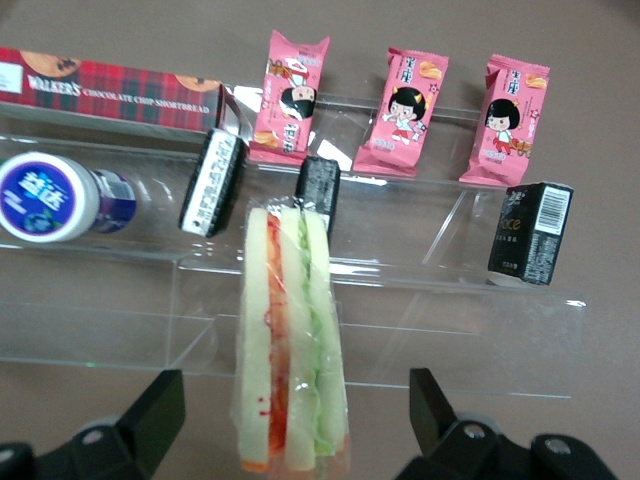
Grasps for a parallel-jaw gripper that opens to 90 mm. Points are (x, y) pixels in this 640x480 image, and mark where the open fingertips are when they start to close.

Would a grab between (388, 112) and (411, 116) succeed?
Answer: No

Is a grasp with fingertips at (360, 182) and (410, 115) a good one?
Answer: No

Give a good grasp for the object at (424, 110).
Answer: [[363, 110], [431, 130]]

